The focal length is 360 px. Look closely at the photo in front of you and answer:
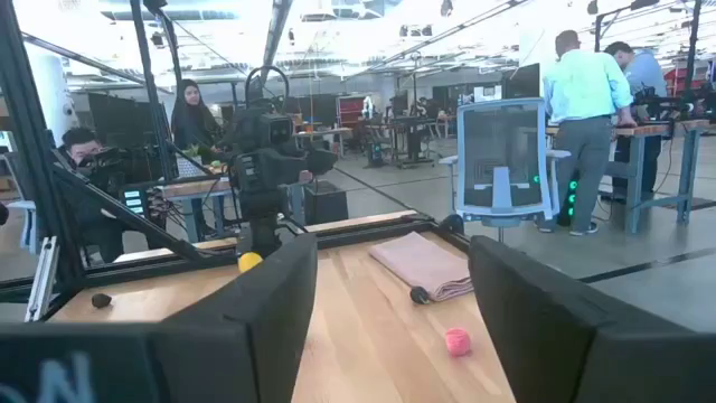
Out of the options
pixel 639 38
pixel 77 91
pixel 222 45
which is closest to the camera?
pixel 639 38

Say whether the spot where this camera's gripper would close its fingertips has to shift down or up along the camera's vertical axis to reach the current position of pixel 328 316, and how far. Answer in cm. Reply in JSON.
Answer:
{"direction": "down", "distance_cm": 14.2}

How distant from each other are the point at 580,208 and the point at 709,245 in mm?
776

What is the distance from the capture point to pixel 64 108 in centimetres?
371.7

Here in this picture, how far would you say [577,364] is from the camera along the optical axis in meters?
0.06

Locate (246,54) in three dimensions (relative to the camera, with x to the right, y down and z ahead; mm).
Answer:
(-1358, -1817, 4440)

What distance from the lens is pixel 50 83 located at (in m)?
3.64

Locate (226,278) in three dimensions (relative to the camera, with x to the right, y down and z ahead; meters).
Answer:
(-0.245, 0.142, 0.678)

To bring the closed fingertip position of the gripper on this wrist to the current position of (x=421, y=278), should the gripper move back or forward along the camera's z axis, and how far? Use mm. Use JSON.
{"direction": "forward", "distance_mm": 470}

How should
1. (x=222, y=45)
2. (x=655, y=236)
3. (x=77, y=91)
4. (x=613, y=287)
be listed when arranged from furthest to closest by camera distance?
(x=222, y=45), (x=77, y=91), (x=655, y=236), (x=613, y=287)

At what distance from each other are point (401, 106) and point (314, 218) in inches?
109.04

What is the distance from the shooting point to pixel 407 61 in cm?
468.3

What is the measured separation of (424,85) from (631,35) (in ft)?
7.15

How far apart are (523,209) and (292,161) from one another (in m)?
1.76

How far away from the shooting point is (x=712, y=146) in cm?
410.5

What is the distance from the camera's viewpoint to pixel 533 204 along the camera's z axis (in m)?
2.00

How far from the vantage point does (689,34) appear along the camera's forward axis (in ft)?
9.93

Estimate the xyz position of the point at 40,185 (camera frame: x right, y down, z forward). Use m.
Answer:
(-0.559, -0.030, 0.633)

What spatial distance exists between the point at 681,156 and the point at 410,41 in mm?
3089

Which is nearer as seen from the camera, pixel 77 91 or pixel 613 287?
pixel 613 287

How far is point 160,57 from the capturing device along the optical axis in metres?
4.10

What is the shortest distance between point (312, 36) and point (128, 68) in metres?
2.25

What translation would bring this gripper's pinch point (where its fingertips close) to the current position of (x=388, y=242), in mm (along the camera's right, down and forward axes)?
(54, 64, 636)

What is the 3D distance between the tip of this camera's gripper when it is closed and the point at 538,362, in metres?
0.05

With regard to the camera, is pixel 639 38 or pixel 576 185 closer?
pixel 576 185

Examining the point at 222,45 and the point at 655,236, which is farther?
the point at 222,45

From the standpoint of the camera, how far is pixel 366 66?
15.404ft
